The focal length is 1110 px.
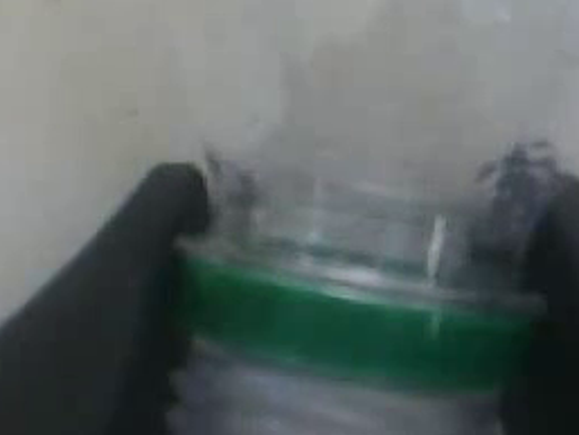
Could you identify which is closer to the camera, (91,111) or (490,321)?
(490,321)

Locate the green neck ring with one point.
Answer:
(350, 321)

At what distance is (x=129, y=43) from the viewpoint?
0.464 ft

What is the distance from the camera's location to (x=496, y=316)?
0.102 meters

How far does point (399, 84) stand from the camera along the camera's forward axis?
136mm

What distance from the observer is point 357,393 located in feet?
0.334

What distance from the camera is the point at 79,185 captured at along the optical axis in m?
0.141

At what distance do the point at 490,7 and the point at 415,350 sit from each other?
0.052m

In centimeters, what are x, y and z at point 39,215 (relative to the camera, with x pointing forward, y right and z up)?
(14.2, -3.1, 0.1)

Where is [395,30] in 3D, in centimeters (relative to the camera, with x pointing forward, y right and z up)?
(13.6, 1.3, 2.3)

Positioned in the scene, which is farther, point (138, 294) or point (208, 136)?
point (208, 136)

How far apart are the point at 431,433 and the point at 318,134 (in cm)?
4.5

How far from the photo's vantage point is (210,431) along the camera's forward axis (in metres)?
0.107

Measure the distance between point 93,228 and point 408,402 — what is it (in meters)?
0.054

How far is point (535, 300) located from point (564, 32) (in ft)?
0.137

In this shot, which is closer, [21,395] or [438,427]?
[21,395]

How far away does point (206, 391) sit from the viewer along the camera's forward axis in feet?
0.349

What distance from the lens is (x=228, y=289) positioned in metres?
0.103
